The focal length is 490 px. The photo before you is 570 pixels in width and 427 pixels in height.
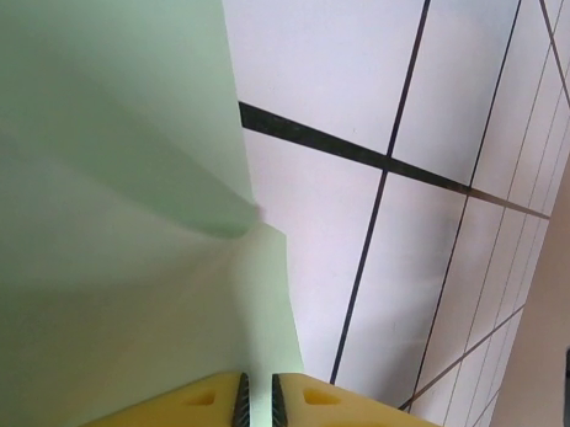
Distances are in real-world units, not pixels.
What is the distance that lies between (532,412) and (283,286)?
63.7 cm

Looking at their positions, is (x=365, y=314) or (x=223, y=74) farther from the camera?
(x=365, y=314)

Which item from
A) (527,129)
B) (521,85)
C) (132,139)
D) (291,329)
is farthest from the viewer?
(527,129)

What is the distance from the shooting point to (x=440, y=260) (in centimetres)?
21.1

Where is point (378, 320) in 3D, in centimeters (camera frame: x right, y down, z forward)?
(3.1, 3.6, 16.5)

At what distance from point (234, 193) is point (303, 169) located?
22 mm

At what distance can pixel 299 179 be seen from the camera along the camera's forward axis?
10.2cm

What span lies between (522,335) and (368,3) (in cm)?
61.2

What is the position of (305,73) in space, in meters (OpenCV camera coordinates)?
(0.004, -0.027, 0.094)

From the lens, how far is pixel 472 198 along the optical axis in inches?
9.11

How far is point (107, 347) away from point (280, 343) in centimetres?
5.1

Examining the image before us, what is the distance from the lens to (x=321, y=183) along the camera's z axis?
0.110m

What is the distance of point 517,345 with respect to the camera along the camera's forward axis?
0.620 metres

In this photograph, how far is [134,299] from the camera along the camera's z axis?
0.234 feet

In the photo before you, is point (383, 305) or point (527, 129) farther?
point (527, 129)

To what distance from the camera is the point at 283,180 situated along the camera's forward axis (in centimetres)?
9.7

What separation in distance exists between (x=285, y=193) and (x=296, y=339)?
0.040 metres

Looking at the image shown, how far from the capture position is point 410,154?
15.1cm

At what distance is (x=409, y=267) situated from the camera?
0.582 feet

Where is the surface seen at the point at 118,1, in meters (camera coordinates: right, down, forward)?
(-0.020, -0.026, 0.058)

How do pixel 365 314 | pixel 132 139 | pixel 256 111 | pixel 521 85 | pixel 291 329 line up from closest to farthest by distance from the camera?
pixel 132 139 < pixel 256 111 < pixel 291 329 < pixel 365 314 < pixel 521 85

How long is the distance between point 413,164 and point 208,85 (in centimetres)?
9.6
